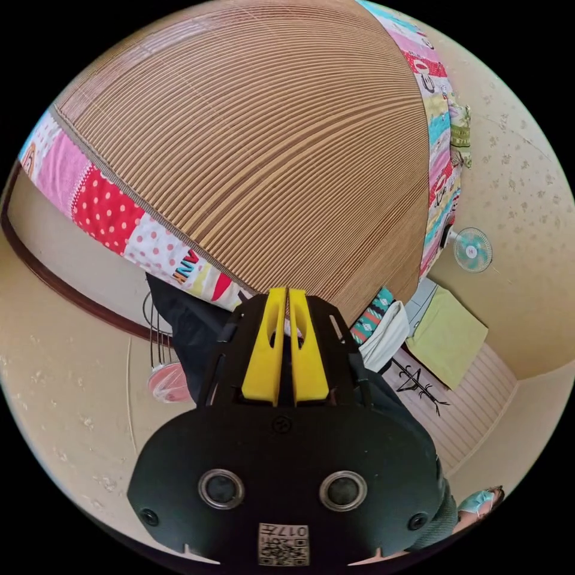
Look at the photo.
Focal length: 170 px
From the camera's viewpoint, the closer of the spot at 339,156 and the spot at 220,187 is the spot at 220,187.
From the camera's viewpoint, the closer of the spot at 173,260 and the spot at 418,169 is the spot at 173,260.
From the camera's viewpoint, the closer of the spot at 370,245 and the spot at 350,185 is the spot at 350,185.
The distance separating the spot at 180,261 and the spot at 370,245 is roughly 16.2 inches.
